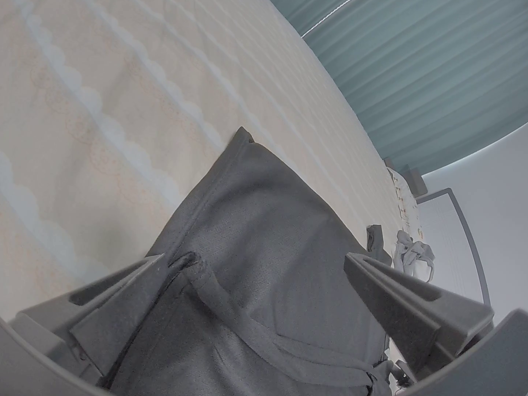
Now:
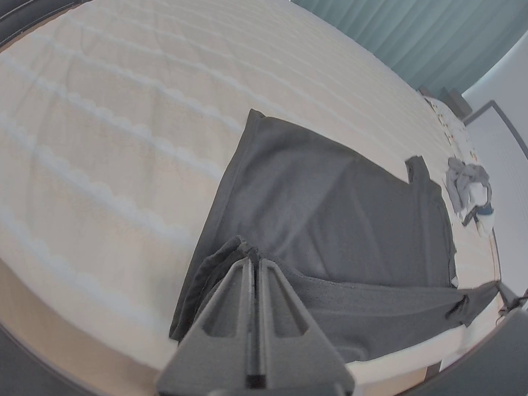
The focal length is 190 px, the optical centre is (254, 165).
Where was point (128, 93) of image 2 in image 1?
[98, 44]
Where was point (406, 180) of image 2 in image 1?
[365, 248]
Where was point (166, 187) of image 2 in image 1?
[92, 196]
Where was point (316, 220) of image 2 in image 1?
[280, 288]
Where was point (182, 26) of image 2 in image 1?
[196, 6]
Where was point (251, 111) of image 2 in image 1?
[241, 130]
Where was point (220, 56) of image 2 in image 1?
[223, 54]
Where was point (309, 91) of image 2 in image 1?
[301, 129]
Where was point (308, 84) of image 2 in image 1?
[301, 122]
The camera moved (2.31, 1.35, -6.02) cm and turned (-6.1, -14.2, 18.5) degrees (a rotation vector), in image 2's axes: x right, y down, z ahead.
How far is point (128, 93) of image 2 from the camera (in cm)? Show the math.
Same point in image 1: (98, 44)
Lens distortion: too large to triangulate
Depth by eye ≈ 21.2 cm
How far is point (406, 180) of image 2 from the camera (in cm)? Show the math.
Same point in image 1: (365, 248)
Lens distortion: too large to triangulate
Depth by eye ≈ 36.8 cm
